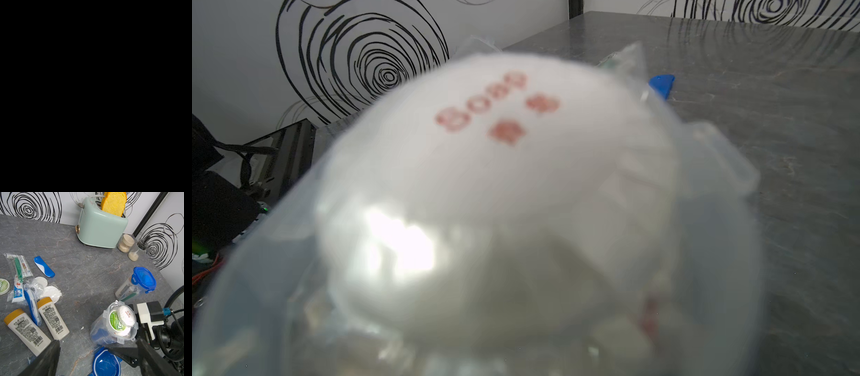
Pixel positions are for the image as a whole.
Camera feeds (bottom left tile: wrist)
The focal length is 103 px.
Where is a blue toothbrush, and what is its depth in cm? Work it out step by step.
Pixel: (32, 306)
Endpoints: (27, 288), (39, 325)
Span in pixels = √((39 - 27)² + (325 - 288)²) = 39 px
Physical span ≈ 10.3 cm
Depth = focal length × physical span / span in pixels = 103 × 10.3 / 39 = 27.2 cm
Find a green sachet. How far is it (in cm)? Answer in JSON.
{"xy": [19, 266], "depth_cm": 31.8}
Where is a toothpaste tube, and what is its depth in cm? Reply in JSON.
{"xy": [17, 291], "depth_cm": 28.4}
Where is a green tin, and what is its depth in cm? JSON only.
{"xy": [115, 322], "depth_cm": 21.9}
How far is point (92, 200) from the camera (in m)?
0.449
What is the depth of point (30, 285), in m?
0.305
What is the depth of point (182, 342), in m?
0.232
